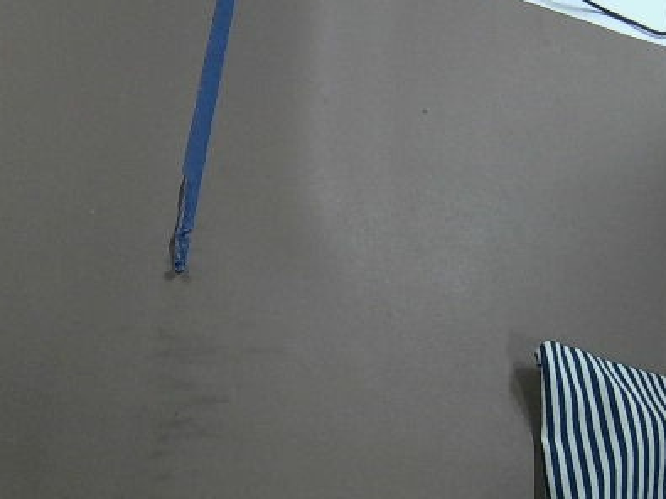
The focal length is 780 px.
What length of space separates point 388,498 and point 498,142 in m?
0.222

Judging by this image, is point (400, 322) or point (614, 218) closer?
point (400, 322)

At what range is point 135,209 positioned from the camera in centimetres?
36.5

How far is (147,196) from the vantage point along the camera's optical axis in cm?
37.0

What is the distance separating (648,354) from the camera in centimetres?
41.9

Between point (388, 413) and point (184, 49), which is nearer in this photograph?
point (388, 413)

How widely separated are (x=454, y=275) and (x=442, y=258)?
0.035 feet

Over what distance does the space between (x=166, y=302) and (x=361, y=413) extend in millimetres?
101

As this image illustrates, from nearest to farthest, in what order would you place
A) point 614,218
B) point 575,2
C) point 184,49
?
1. point 184,49
2. point 614,218
3. point 575,2

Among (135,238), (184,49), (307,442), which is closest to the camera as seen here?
(307,442)

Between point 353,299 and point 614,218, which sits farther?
point 614,218

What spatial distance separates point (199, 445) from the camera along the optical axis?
320 mm

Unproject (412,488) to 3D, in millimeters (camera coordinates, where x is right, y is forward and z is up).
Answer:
(35, 340, -105)

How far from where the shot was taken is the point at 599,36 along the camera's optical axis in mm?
536

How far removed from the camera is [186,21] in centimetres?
43.0

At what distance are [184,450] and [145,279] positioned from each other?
8.0 cm

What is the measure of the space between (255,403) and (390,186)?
0.145m

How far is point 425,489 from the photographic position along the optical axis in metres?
0.341

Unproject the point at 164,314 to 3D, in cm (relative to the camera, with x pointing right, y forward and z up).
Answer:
(-7.5, 34.4, -2.9)

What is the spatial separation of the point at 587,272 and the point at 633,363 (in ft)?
0.179

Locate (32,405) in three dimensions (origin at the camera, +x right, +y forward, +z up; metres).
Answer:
(-0.120, 0.307, -0.062)

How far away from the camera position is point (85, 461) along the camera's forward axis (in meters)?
0.303

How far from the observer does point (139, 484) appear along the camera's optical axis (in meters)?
0.305
